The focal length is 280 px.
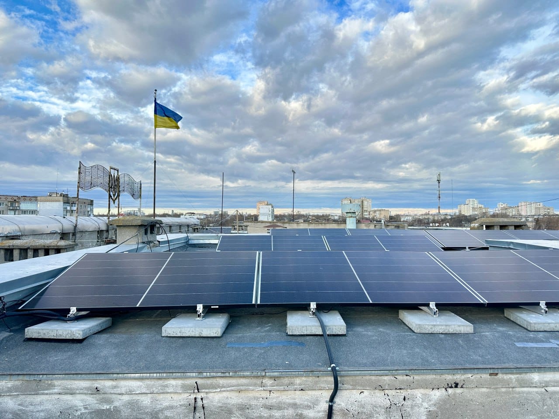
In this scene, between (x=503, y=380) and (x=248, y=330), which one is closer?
(x=503, y=380)

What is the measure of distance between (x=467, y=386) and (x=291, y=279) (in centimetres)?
358

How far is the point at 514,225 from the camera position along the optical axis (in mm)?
19109

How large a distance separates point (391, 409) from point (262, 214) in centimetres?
4743

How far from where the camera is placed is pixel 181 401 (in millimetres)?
4191

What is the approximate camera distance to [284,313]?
21.8 feet

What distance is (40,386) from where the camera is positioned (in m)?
4.25

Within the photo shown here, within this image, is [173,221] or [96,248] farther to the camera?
[173,221]

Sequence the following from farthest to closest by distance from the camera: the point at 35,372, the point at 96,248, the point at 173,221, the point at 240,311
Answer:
the point at 173,221, the point at 96,248, the point at 240,311, the point at 35,372

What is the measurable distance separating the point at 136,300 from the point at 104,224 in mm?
29997

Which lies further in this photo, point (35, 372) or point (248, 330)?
point (248, 330)

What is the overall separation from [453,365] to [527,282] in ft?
12.4

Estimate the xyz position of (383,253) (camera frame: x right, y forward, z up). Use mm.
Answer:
(2959, 8031, -1247)

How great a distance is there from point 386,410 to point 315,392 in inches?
42.8

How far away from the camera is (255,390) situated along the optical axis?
167 inches

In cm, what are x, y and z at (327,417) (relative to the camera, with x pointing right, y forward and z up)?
(70, 416, -305)

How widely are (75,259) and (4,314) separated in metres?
3.12

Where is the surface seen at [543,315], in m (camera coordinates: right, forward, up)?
(5.62, 6.02, -2.26)

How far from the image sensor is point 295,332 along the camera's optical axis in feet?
17.8

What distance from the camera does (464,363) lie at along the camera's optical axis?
180 inches

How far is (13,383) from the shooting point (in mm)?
4258

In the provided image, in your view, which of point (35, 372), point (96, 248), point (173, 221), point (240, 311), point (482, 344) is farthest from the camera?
point (173, 221)

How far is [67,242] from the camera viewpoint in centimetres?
1302
